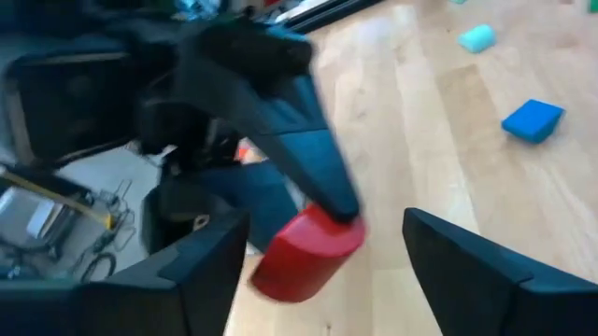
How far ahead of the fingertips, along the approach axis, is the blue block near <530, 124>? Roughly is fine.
7 inches

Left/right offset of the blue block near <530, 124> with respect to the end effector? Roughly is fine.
8 inches to the right

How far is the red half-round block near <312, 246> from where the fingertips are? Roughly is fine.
1 inch

